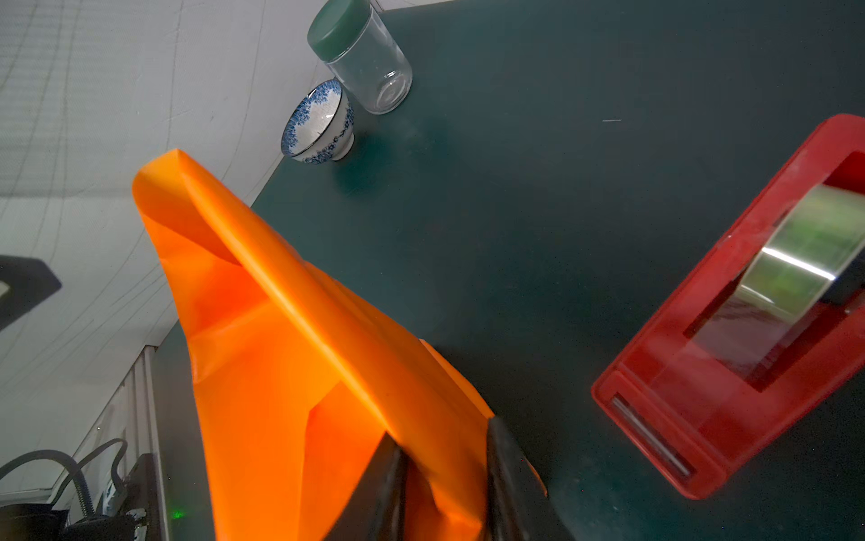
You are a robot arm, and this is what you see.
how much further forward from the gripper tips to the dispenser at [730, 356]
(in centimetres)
2.5 cm
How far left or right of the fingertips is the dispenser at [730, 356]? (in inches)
Right 4.3 in
